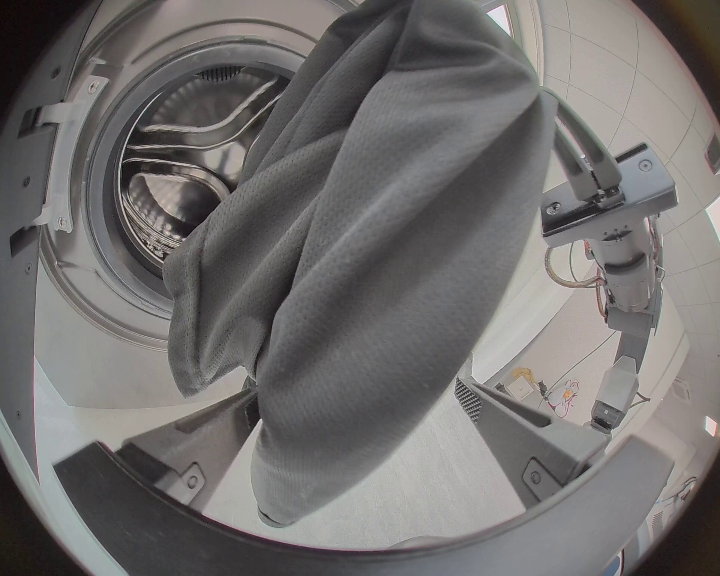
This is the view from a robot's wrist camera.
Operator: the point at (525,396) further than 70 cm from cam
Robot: yes
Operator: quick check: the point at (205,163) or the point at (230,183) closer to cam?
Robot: the point at (205,163)
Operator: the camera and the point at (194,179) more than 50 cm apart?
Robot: no
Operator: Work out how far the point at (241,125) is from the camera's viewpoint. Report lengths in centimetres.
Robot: ~27 cm
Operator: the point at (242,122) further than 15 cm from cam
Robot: yes
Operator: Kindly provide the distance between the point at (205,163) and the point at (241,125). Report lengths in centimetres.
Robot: ~10 cm
